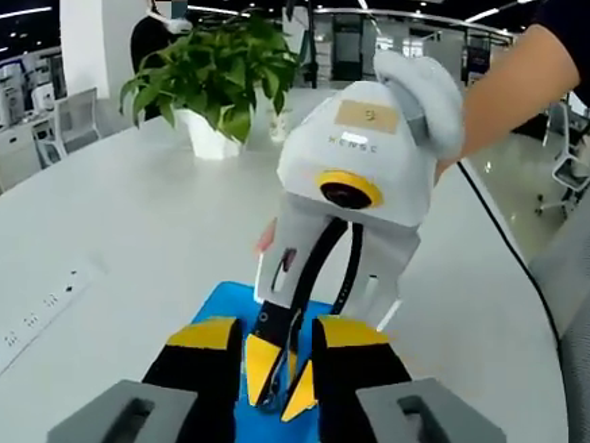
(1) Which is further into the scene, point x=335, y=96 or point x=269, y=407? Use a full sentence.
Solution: Of the two, point x=335, y=96 and point x=269, y=407, the farther is point x=269, y=407.
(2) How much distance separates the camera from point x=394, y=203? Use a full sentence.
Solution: The range from the camera to point x=394, y=203 is 11.6 centimetres.
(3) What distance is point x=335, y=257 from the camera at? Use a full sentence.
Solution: The picture puts point x=335, y=257 at a depth of 35.8 centimetres.
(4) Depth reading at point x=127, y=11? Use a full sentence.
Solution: The camera depth at point x=127, y=11 is 201.5 centimetres.
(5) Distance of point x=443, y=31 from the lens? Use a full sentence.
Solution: From the viewpoint of this photo, point x=443, y=31 is 427.6 centimetres away.
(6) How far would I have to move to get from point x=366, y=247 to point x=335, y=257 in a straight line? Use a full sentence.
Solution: As the crow flies, point x=366, y=247 to point x=335, y=257 is 20.7 centimetres.
